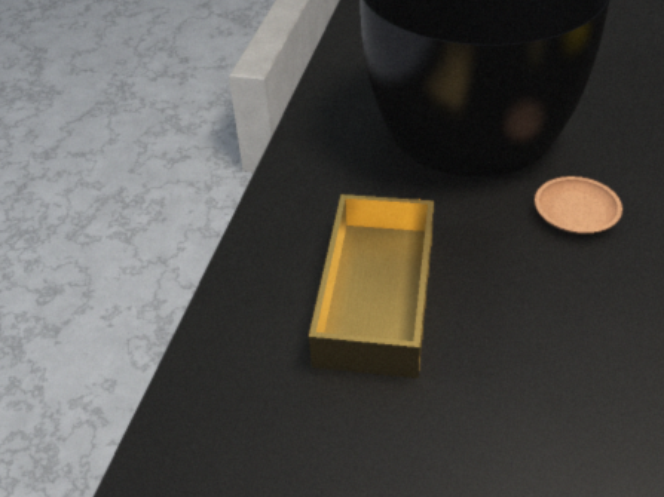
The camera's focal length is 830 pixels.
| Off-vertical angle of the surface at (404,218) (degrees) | 0 |
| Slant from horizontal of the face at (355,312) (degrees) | 0 |
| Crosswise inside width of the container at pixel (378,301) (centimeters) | 5.4 |
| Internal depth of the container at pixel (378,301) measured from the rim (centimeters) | 2.4 |
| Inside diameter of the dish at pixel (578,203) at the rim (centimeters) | 5.1 |
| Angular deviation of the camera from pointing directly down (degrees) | 45 |
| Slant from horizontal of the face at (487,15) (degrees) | 80 |
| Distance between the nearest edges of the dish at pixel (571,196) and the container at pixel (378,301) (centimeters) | 7.1 |
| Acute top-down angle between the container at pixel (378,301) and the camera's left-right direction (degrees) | 81 |
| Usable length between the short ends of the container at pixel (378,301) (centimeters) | 11.4 |
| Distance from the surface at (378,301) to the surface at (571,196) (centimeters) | 16.6 |
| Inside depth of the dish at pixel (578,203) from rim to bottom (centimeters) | 0.6 |
